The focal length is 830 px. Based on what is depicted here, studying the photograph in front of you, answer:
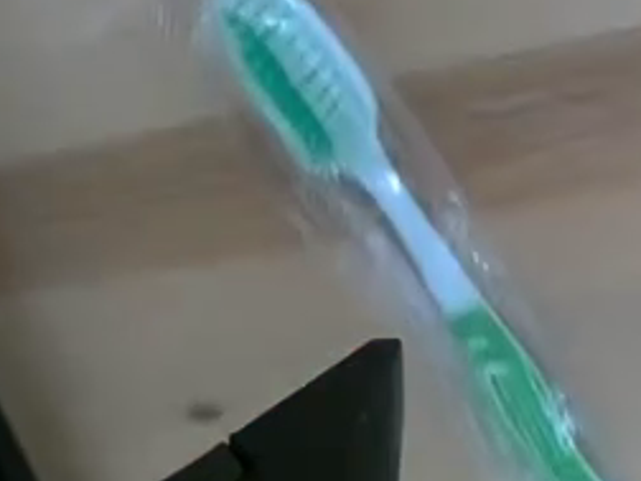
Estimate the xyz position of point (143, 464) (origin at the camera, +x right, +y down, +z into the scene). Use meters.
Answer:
(-0.033, 0.043, 0.169)

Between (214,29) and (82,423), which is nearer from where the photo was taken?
(214,29)

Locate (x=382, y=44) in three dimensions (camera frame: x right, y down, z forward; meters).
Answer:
(0.010, -0.031, 0.129)

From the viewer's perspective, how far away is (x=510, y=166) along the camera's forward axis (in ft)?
0.44

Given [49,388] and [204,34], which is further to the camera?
[49,388]

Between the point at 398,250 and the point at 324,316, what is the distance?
1.9 cm

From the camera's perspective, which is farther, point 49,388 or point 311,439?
point 49,388

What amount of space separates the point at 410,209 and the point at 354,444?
0.06 metres

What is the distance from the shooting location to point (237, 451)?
0.08m

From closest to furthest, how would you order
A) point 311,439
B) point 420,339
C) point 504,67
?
point 311,439 → point 504,67 → point 420,339

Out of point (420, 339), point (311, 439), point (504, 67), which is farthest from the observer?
point (420, 339)

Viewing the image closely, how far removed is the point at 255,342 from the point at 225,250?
0.060 ft

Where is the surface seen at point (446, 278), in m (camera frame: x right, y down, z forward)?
(0.022, 0.007, 0.142)

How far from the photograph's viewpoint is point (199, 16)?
0.434 ft

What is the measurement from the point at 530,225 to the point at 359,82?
37 mm

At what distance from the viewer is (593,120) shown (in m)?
0.13

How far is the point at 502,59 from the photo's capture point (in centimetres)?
12.7

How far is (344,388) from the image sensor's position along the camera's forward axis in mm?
89

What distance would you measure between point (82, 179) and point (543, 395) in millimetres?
89

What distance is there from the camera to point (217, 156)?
141 millimetres

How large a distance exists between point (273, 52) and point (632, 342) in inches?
3.15

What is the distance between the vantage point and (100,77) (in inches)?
5.46

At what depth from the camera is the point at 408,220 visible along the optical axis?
13.8cm
